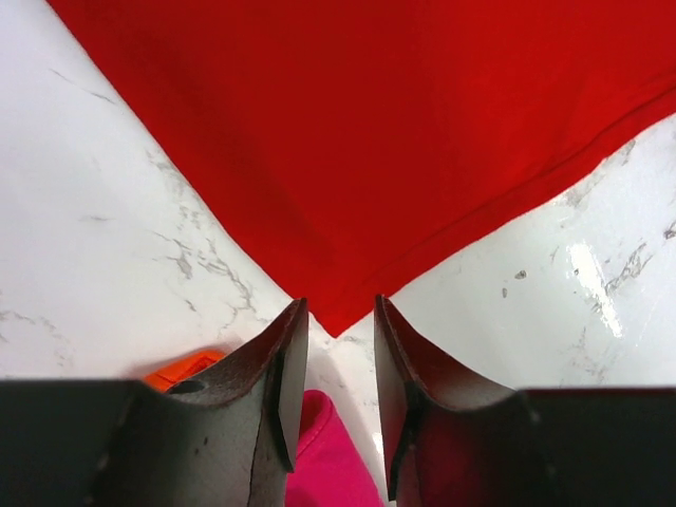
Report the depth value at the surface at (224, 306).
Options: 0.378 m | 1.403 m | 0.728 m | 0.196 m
0.196 m
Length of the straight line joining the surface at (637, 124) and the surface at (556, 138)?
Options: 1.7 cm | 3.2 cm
3.2 cm
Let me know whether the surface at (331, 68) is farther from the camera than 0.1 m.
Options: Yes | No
Yes
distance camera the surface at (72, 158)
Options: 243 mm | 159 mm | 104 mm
159 mm
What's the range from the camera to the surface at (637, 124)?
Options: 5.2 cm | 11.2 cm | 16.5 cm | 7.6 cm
16.5 cm
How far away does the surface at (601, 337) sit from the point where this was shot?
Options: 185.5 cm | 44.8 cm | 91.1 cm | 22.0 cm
22.0 cm
